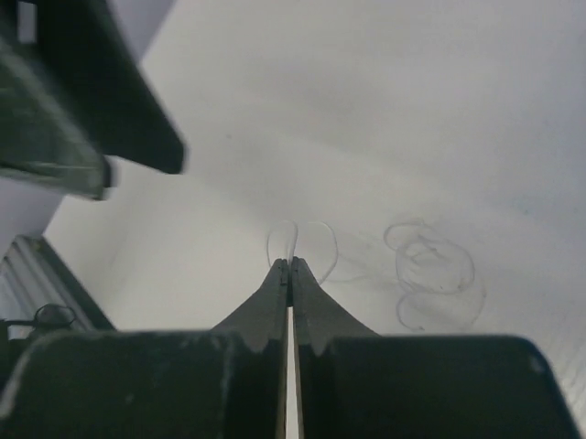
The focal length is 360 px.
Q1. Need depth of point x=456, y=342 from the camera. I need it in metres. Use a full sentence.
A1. The z-distance from the camera to point x=456, y=342 is 0.033 metres.

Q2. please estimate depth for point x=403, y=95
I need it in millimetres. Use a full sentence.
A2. The depth of point x=403, y=95 is 327 millimetres.

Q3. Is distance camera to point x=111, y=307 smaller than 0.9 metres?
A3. yes

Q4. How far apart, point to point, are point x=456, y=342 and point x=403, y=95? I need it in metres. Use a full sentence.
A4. Measured in 3D, the distance from point x=456, y=342 to point x=403, y=95 is 0.332 metres.

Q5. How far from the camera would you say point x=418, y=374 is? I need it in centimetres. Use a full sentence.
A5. Point x=418, y=374 is at a depth of 3.1 centimetres.

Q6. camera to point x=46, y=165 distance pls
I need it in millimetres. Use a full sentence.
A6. From the lens, point x=46, y=165 is about 102 millimetres away.

